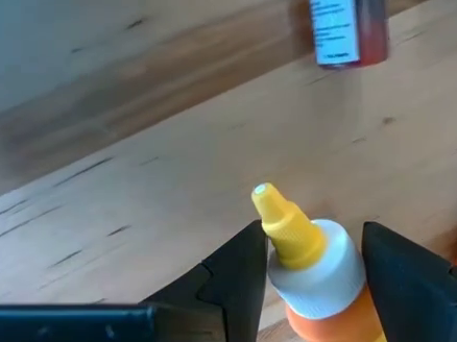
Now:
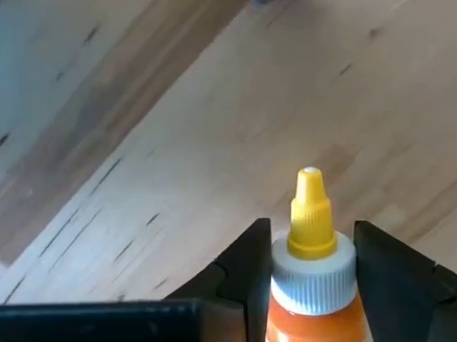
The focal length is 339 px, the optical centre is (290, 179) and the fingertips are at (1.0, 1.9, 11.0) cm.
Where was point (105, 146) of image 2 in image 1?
[97, 140]
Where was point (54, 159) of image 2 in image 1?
[26, 134]
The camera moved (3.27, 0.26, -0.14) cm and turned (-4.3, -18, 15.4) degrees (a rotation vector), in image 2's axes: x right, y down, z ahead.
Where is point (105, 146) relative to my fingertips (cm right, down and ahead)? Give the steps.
Same point in image 1: (97, 140)
Lens distortion: small
Without the rotation = (97, 140) rotated by (4.3, 18, -15.4) degrees = (212, 154)
Disparity in x = 212 - 105 = 107 px
Pixels from centre = 212 - 290 = -78 px
Depth = (focal length * move right - pixels from centre * move ahead) / disparity = (339 * 3.27 - (-78) * (-0.14)) / 107 = (1108.53 - 10.92) / 107 = 1097.61 / 107 = 10.3 cm
Right of the camera = (x - centre x) * depth / focal length = (105 - 290) * 10.3 / 339 = -5.6 cm
Down from the camera = (y - centre y) * depth / focal length = (146 - 179) * 10.3 / 339 = -1.0 cm
Offset = (right, down, depth) - fingertips = (-5.6, -1.0, 10.3) - (1.0, 1.9, 11.0) = (-6.6, -2.9, -0.7) cm
Between the fingers? no
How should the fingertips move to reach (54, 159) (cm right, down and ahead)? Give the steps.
Same point in image 1: (26, 134)
Lens distortion: small
Without the rotation = (26, 134) rotated by (4.3, 18, -15.4) degrees = (161, 165)
Disparity in x = 161 - 54 = 107 px
Pixels from centre = 161 - 290 = -129 px
Depth = (focal length * move right - pixels from centre * move ahead) / disparity = (339 * 3.27 - (-129) * (-0.14)) / 107 = (1108.53 - 18.06) / 107 = 1090.47 / 107 = 10.2 cm
Right of the camera = (x - centre x) * depth / focal length = (54 - 290) * 10.2 / 339 = -7.1 cm
Down from the camera = (y - centre y) * depth / focal length = (159 - 179) * 10.2 / 339 = -0.6 cm
Offset = (right, down, depth) - fingertips = (-7.1, -0.6, 10.2) - (1.0, 1.9, 11.0) = (-8.1, -2.5, -0.8) cm
Between the fingers? no
